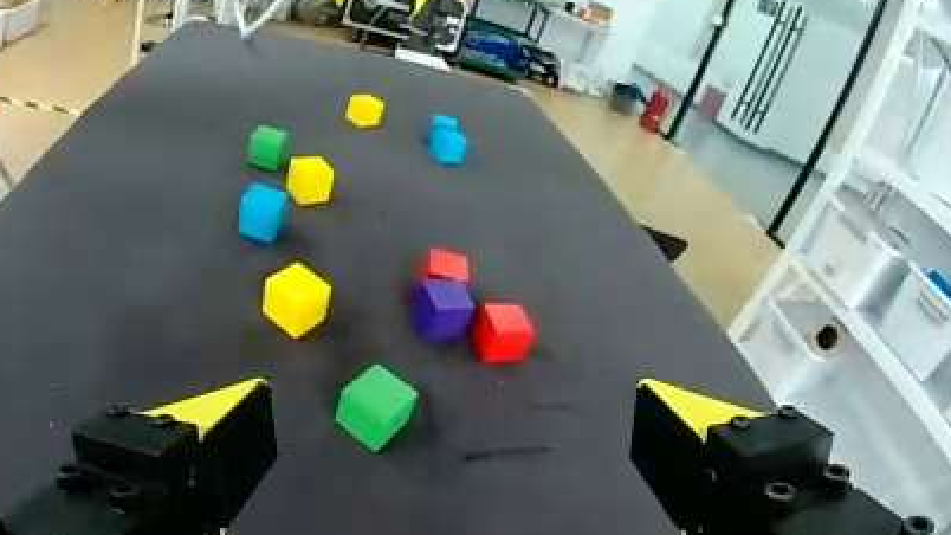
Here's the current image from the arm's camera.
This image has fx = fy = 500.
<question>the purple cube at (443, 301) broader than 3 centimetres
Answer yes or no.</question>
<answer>yes</answer>
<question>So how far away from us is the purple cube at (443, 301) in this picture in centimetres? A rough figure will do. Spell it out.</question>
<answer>thirty-three centimetres</answer>
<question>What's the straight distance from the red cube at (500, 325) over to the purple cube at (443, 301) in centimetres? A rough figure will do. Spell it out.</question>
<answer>four centimetres</answer>
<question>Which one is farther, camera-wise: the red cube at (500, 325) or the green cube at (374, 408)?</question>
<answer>the red cube</answer>
